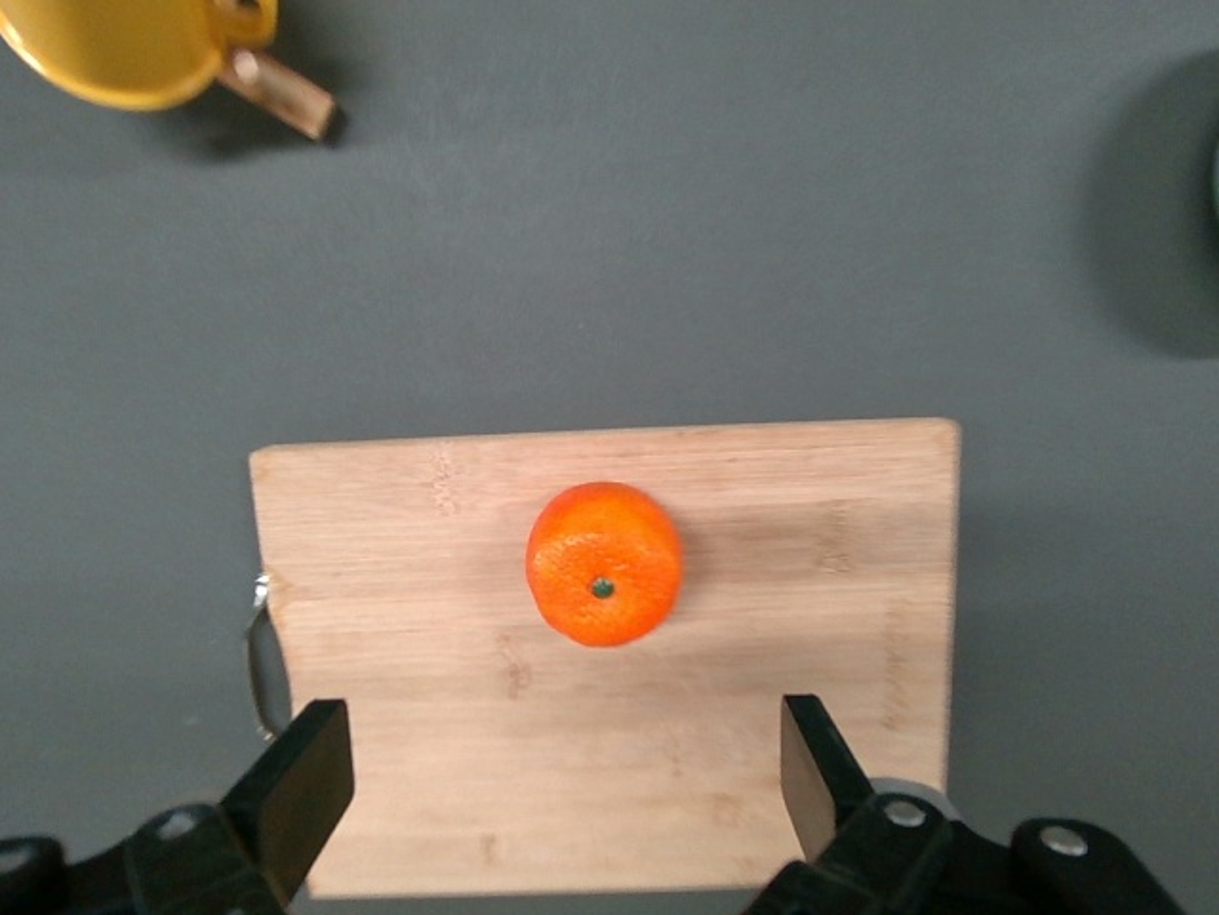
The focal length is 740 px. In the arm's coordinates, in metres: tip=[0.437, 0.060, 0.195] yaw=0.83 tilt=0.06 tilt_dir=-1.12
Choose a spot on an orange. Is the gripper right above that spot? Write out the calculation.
Orange: pixel (602, 553)
Going straight down, the gripper lands at: (597, 570)
Gap right in the picture ≈ 0.002 m
Gap up in the picture ≈ 0.008 m
Picture right, in the arm's axes = (cos(yaw), sin(yaw)) = (cos(0.83), sin(0.83)) = (0.675, 0.738)
Picture up, in the arm's axes = (-sin(yaw), cos(yaw)) = (-0.738, 0.675)
Move = gap right · picture right + gap up · picture up = 0.002 · (0.675, 0.738) + 0.008 · (-0.738, 0.675) = (-0.005, 0.007) m
Goal = tip + move = (0.437, 0.060) + (-0.005, 0.007) = (0.432, 0.067) m
Length of the move = √((-0.005)² + 0.007²) = 0.009 m
Lined up (within 0.02 m)? 0.009 < 0.02, so yes
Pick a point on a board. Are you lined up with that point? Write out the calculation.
Board: pixel (530, 761)
Going straight down, the gripper lands at: (597, 570)
Gap right in the picture ≈ -0.040 m
Gap up in the picture ≈ -0.115 m
Picture right, in the arm's axes = (cos(yaw), sin(yaw)) = (cos(0.83), sin(0.83)) = (0.675, 0.738)
Picture up, in the arm's axes = (-sin(yaw), cos(yaw)) = (-0.738, 0.675)
Move = gap right · picture right + gap up · picture up = -0.040 · (0.675, 0.738) + (-0.115) · (-0.738, 0.675) = (0.058, -0.107) m
Goal = tip + move = (0.437, 0.060) + (0.058, -0.107) = (0.495, -0.047) m
Length of the move = √(0.058² + (-0.107)²) = 0.122 m
Lined up (within 0.02 m)? 0.122 ≥ 0.02, so no
